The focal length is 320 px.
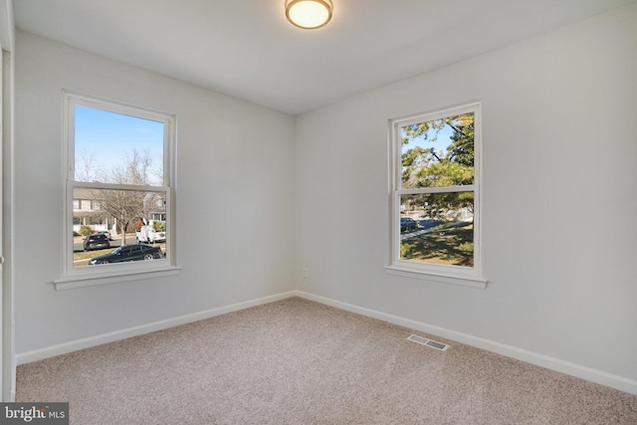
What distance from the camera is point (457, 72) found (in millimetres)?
2895

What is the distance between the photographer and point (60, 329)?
2588 mm

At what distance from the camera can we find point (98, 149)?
2.87 m

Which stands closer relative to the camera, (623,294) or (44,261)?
(623,294)

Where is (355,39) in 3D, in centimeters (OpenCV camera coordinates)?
(30, -138, 252)

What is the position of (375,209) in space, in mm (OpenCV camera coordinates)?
(641, -33, 3541)

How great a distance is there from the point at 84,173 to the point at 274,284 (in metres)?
2.43

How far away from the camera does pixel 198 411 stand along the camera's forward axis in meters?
1.88

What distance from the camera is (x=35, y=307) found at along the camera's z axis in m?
2.49

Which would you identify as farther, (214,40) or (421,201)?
(421,201)

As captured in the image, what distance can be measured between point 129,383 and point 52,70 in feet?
8.23

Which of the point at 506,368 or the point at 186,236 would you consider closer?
the point at 506,368

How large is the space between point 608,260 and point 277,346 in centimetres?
258

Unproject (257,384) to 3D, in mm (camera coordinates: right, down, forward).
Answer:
(-421, 1183, 2172)

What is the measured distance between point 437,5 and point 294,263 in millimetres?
3353

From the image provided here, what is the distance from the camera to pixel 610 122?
2.18 meters

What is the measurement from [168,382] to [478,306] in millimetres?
2538

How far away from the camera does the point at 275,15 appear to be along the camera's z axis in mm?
2209

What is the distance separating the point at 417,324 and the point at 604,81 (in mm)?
2476

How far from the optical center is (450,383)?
2.19 metres

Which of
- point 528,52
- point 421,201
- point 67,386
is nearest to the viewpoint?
point 67,386

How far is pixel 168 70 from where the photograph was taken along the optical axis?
3059 mm

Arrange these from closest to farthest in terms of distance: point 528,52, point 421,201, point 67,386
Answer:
point 67,386 < point 528,52 < point 421,201
